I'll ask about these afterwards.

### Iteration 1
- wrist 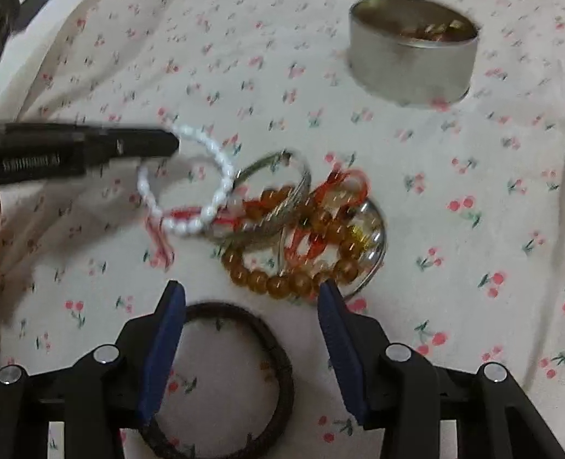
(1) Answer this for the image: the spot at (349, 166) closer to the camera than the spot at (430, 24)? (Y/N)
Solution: Y
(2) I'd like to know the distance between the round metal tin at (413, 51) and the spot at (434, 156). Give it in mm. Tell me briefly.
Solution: Straight line: 68 mm.
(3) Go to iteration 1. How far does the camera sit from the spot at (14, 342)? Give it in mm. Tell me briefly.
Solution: Estimated at 160 mm.

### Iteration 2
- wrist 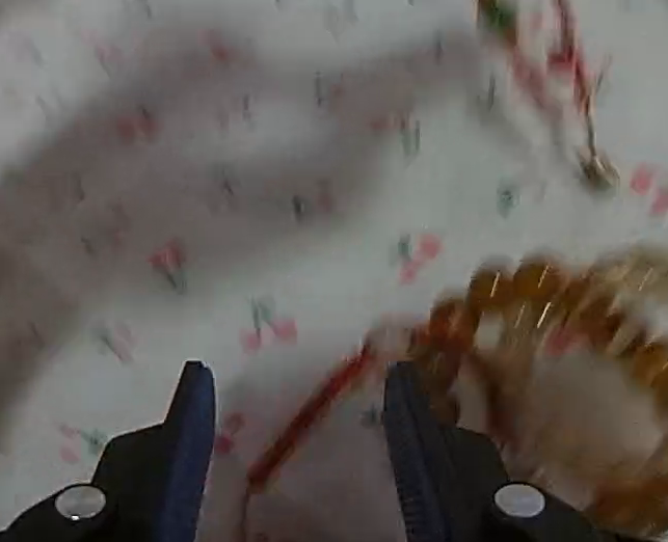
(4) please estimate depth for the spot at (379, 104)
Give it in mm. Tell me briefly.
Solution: 187 mm, roughly.
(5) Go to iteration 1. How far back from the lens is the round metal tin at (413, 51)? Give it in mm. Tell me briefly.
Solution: Depth: 177 mm.

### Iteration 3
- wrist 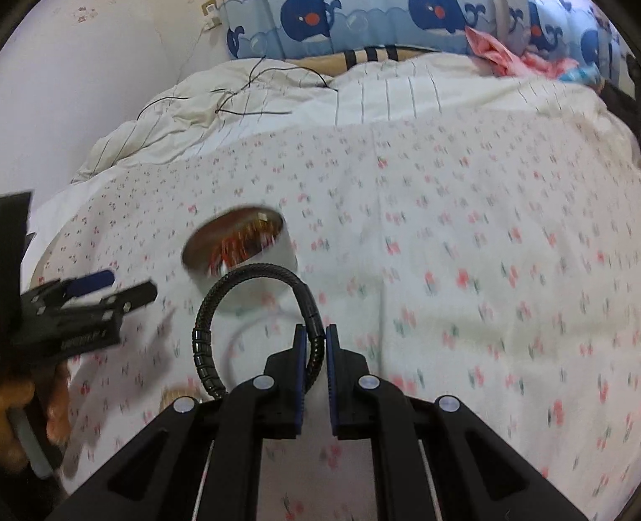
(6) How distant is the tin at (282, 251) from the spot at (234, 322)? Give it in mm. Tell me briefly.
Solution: Around 70 mm.
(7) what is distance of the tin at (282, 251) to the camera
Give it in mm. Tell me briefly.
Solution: 202 mm or so.
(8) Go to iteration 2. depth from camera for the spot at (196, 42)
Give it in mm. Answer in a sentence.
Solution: It's about 229 mm away.
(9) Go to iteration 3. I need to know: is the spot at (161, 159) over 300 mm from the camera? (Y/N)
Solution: Y
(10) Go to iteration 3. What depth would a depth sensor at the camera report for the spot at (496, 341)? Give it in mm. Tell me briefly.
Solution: Depth: 138 mm.
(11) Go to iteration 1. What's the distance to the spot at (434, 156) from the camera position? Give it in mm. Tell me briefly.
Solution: About 177 mm.
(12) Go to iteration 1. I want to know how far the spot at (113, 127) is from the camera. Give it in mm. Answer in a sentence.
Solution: That's 161 mm.
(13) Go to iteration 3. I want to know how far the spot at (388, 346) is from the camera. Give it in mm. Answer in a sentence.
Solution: It's roughly 141 mm from the lens.
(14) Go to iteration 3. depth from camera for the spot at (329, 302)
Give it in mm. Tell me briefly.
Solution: Depth: 184 mm.
